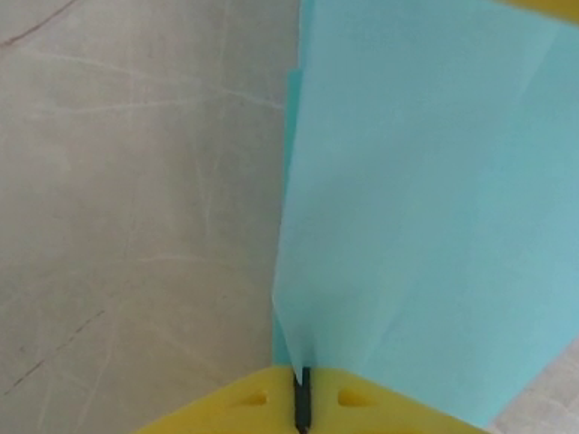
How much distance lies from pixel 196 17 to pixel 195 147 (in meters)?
0.020

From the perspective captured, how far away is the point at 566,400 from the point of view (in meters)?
0.114

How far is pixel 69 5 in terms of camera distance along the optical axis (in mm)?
83

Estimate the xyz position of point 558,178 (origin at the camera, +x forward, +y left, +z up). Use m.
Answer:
(0.105, -0.049, 0.007)

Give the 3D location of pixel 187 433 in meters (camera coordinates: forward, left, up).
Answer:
(0.071, 0.012, -0.026)

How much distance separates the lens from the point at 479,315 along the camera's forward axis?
10.7cm

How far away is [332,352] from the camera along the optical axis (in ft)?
0.334

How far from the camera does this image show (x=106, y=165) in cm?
8.8

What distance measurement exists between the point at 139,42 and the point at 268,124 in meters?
0.023

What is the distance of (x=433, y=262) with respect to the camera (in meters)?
0.103

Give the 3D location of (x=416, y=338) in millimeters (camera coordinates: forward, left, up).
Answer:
(105, -23, -21)

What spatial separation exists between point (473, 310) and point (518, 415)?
0.078 ft

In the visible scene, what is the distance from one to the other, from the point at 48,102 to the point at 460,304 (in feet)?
0.249

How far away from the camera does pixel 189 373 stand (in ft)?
0.316

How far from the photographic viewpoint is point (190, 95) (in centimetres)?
8.9

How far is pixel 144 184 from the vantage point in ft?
0.294
